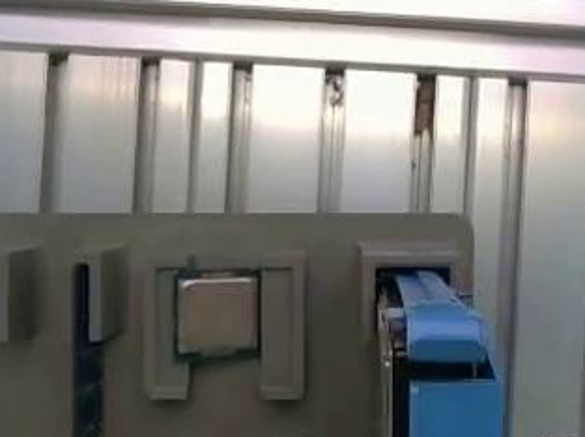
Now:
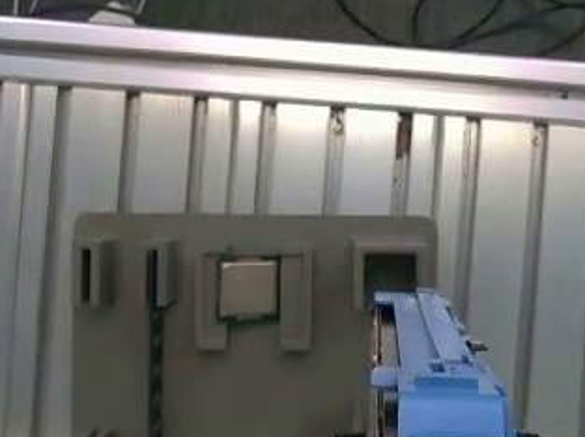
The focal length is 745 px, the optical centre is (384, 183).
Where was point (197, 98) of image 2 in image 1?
[145, 60]
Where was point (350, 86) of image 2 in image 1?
[350, 41]
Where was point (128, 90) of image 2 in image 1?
[51, 52]
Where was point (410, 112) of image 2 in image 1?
[432, 74]
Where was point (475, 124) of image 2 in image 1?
[520, 88]
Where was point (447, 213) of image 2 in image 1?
[485, 211]
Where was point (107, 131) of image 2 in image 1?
[25, 109]
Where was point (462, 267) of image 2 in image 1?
[507, 283]
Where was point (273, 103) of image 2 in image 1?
[248, 65]
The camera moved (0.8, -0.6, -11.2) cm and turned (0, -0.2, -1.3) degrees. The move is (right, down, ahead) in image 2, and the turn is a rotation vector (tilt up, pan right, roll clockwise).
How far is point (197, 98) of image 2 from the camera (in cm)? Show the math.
Same point in image 1: (145, 60)
Lens distortion: small
Without the rotation = (145, 60) rotated by (0, 0.2, 1.3) degrees = (151, 55)
Shift in x = 151 - 197 = -46 px
Pixels from centre = 151 - 384 = -233 px
Depth = (focal length * move right - pixels from centre * move ahead) / shift = (745 * 0.8 - (-233) * (-11.2)) / (-46) = (596 - 2609.6) / (-46) = -2013.6 / (-46) = 43.8 cm
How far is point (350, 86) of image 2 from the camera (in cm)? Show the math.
Same point in image 1: (350, 41)
Lens distortion: small
Without the rotation = (350, 41) rotated by (0, 0.2, 1.3) degrees = (356, 40)
Shift in y = 40 - 86 = -46 px
Pixels from centre = 40 - 183 = -143 px
Depth = (focal length * move down - pixels from centre * move ahead) / shift = (745 * (-0.6) - (-143) * (-11.2)) / (-46) = (-447 - 1601.6) / (-46) = -2048.6 / (-46) = 44.5 cm
